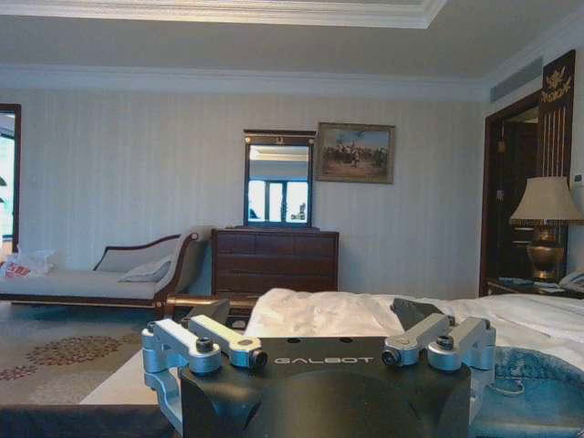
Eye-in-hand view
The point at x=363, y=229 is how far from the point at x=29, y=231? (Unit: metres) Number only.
3.44

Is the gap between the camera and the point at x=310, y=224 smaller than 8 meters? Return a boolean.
true

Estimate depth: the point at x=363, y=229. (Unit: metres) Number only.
3.73

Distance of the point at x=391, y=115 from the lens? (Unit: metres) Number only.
3.73

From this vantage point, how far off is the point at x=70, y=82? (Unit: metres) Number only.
3.66

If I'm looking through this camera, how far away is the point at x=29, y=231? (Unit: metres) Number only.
3.67

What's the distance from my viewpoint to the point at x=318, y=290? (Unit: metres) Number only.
3.25

